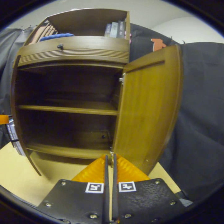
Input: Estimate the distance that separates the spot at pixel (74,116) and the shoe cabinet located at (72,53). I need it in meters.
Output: Approximately 0.527 meters.
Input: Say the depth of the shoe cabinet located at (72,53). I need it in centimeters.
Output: Approximately 28.8 centimeters.
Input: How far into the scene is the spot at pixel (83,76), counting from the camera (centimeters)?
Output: Approximately 56.3 centimeters.
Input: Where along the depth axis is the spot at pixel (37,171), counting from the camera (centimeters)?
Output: Approximately 31.0 centimeters.
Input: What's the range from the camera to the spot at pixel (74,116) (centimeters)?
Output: Approximately 70.6 centimeters.
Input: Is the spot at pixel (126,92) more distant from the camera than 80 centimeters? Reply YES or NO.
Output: NO.
